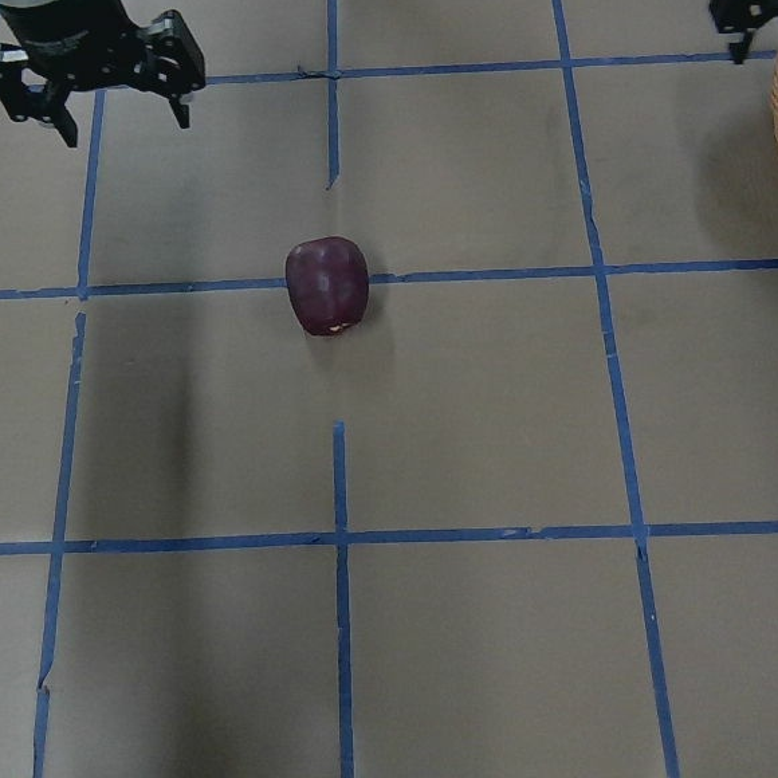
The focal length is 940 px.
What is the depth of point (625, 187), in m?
0.910
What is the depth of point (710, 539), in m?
0.771
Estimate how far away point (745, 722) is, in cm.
71.4
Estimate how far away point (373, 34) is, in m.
1.000
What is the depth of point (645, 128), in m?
0.940
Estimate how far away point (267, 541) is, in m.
0.786
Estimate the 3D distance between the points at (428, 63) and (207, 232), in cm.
29.8
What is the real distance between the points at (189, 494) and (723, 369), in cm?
48.2
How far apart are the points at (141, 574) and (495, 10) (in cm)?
67.2
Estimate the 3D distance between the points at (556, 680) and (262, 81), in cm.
63.4
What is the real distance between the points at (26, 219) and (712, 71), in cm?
71.0
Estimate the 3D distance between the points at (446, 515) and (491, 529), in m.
0.039
